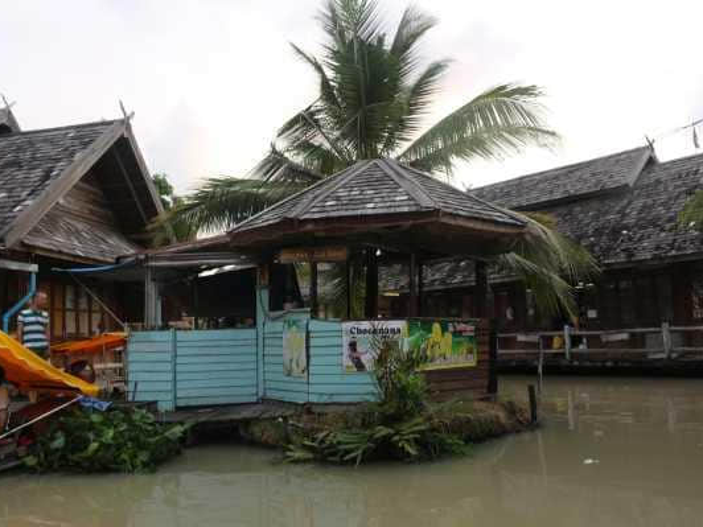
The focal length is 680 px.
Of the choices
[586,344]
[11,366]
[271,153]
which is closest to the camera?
[11,366]

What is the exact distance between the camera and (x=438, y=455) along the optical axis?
770 cm

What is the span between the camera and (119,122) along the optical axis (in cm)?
1389

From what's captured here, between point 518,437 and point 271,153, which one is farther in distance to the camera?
point 271,153

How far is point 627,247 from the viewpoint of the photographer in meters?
17.1

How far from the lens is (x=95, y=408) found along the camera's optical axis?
8.38m

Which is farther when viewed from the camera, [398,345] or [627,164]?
[627,164]

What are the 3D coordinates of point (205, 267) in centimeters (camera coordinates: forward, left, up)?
(1051, 226, -6)

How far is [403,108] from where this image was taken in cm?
1340

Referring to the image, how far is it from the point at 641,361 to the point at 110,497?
13758 millimetres

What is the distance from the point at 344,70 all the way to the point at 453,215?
6.12 meters

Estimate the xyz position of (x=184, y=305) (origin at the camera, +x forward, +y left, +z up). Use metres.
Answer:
(11.47, 2.82, -0.71)

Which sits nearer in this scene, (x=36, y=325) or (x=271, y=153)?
(x=36, y=325)

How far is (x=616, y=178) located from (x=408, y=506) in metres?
16.6

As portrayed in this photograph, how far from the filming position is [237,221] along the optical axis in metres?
14.2

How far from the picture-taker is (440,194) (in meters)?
9.30

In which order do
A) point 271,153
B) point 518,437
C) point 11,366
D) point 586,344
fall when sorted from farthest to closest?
point 586,344 > point 271,153 > point 518,437 > point 11,366

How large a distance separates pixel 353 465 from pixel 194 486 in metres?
1.71

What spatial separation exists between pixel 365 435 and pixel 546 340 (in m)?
12.6

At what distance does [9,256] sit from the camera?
35.8ft

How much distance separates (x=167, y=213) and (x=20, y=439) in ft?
22.2

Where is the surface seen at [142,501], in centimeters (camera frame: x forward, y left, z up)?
(640, 197, -224)

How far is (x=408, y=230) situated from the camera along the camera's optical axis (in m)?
9.35
